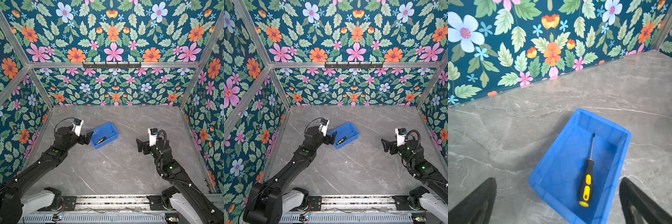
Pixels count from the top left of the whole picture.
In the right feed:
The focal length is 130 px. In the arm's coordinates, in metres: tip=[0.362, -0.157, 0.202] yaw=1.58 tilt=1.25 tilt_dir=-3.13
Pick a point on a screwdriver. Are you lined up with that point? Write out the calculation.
Screwdriver: pixel (587, 180)
Where the gripper would land if lowered vertically: (559, 215)
Offset right in the image ≈ 0.054 m
Offset up in the image ≈ 0.055 m
Image right, in the arm's axes = (cos(yaw), sin(yaw)) = (cos(1.58), sin(1.58)) = (-0.009, 1.000)
Image up, in the arm's axes = (-sin(yaw), cos(yaw)) = (-1.000, -0.009)
Move = offset right * image right + offset up * image up = 0.054 * (-0.009, 1.000) + 0.055 * (-1.000, -0.009) = (-0.055, 0.054) m
Goal = tip + move = (0.362, -0.157) + (-0.055, 0.054) = (0.307, -0.103) m
Length of the move = sqrt((-0.055)^2 + 0.054^2) = 0.077 m
Lined up (within 0.02 m)? 0.077 >= 0.02, so no
